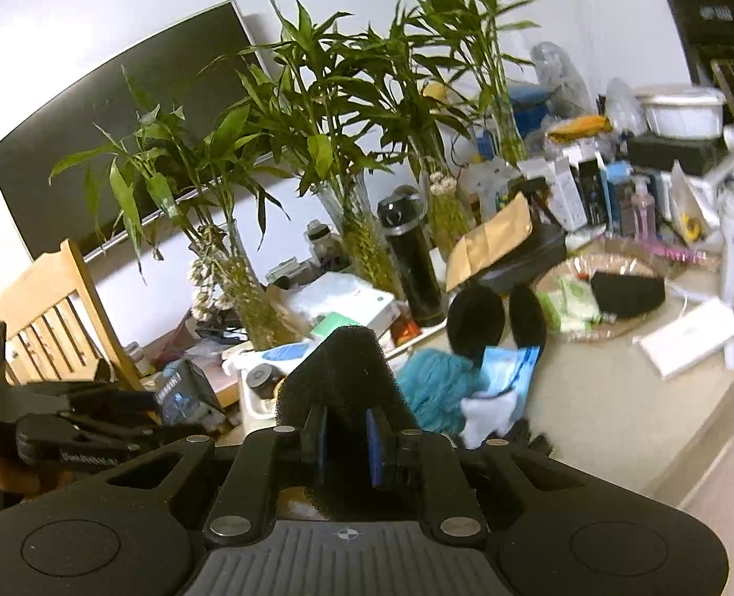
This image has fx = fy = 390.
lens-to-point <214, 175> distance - 641 mm
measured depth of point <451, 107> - 815 mm
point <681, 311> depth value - 460 mm
